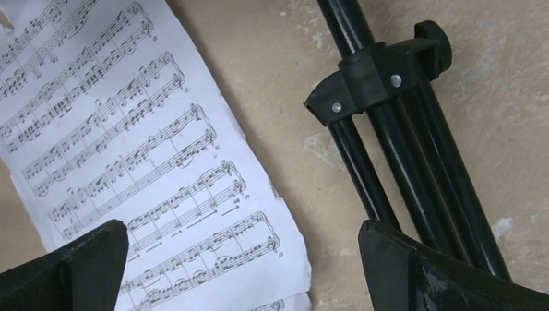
the leg collar at (379, 73) to pixel (266, 176) dist	10.7 centimeters
pixel (301, 261) to pixel (531, 37) dist	18.4 centimeters
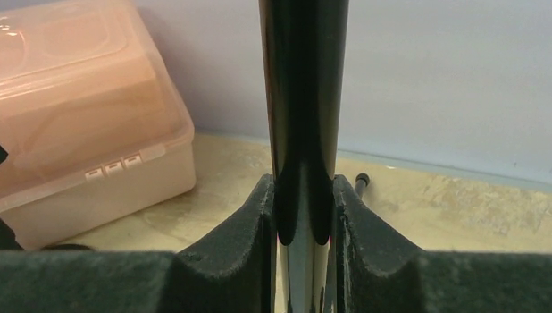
the music stand at (304, 56) to pixel (250, 151) dist	50.3 centimeters
pixel (357, 190) to pixel (249, 216) dist	43.4 centimeters
